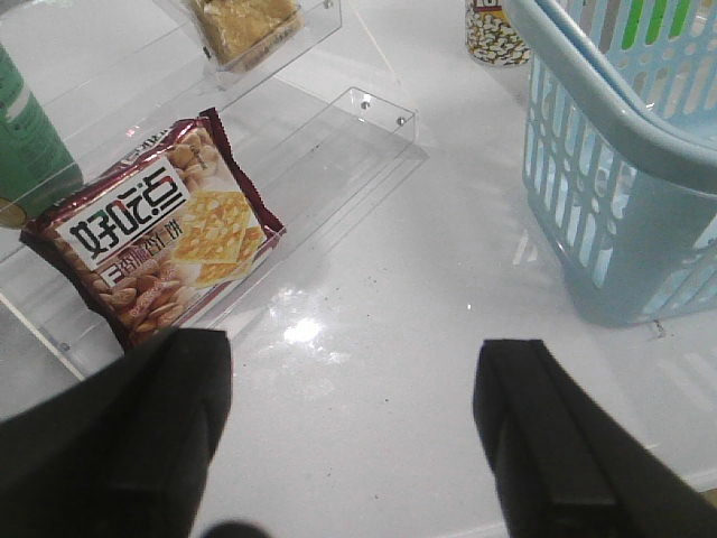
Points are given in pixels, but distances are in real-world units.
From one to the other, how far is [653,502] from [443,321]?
13.36 inches

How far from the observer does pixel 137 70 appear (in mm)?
646

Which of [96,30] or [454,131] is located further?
[96,30]

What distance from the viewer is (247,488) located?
344 mm

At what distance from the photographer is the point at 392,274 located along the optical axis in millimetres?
436

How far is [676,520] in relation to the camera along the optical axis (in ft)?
0.21

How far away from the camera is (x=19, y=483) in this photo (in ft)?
0.20

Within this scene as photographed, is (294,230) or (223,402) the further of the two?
(294,230)

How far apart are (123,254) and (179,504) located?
0.30 m

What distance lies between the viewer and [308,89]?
603mm

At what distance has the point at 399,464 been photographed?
0.34m

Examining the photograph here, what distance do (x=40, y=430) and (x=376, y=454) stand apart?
0.989 feet

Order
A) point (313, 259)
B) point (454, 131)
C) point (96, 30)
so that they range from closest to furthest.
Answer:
point (313, 259), point (454, 131), point (96, 30)

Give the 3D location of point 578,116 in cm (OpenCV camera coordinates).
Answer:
(13.3, -7.8, 33.5)

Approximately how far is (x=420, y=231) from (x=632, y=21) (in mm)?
221

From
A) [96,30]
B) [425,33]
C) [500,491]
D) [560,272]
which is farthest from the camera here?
[96,30]

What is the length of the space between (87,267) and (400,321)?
214 millimetres

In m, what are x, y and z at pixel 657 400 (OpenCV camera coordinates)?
(0.191, 0.100, 0.355)

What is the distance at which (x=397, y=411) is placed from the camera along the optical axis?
36.5 cm

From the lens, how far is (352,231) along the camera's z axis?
18.38 inches

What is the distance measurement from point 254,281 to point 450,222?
0.17 m

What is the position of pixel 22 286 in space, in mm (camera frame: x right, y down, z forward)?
(-281, 35, 463)

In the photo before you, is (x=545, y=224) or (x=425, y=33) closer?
(x=545, y=224)
